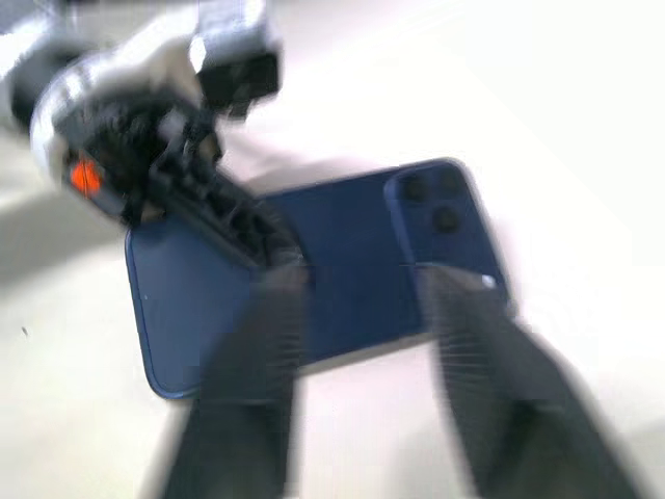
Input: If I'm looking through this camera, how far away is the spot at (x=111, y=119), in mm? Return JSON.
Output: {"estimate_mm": 158}
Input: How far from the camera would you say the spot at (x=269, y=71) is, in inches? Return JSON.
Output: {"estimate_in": 7.4}
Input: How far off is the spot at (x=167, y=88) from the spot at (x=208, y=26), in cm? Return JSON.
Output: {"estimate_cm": 3.2}
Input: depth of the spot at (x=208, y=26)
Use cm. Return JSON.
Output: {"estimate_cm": 17.1}
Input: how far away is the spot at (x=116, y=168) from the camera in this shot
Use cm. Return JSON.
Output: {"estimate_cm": 16.1}
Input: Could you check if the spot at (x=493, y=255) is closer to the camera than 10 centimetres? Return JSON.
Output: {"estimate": false}
